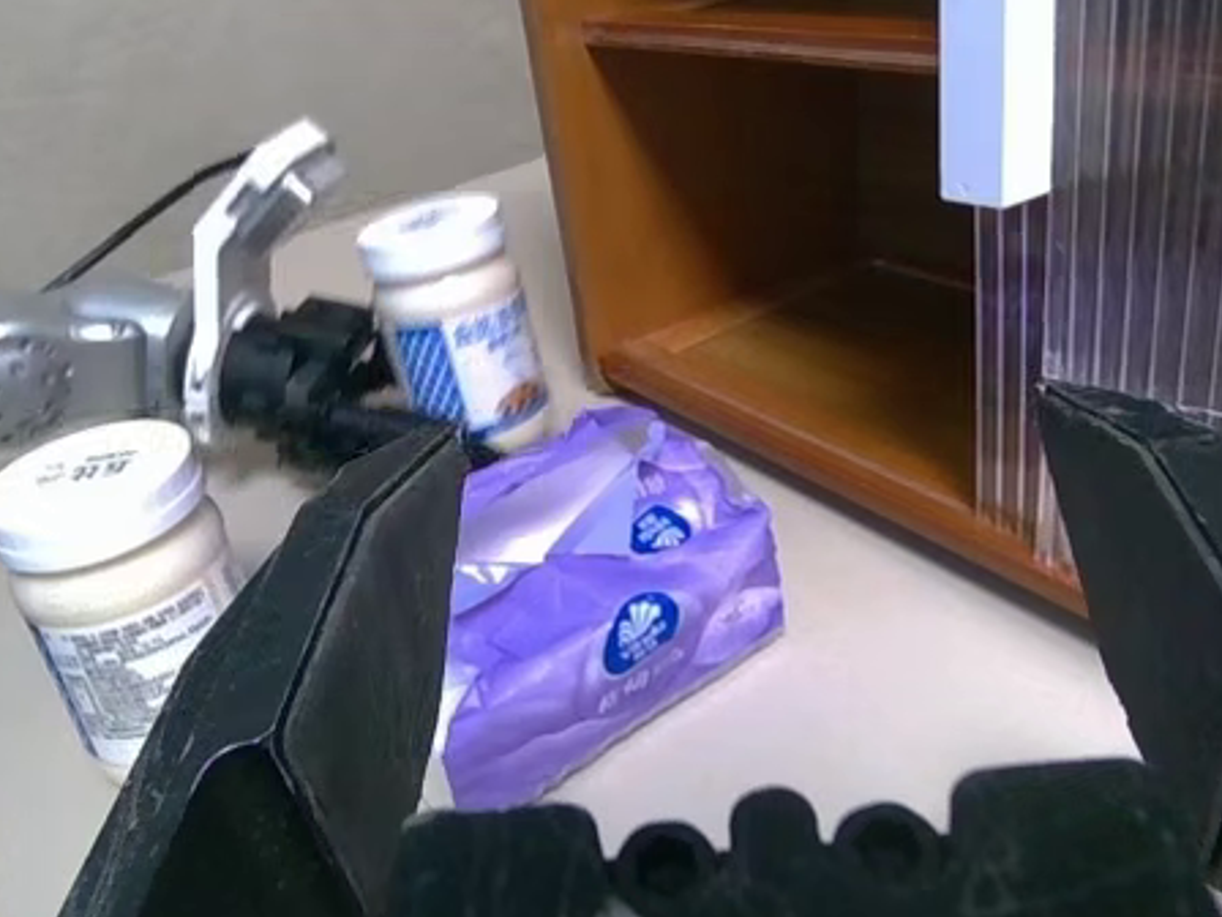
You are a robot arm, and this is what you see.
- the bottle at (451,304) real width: 6 cm
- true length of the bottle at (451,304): 10 cm
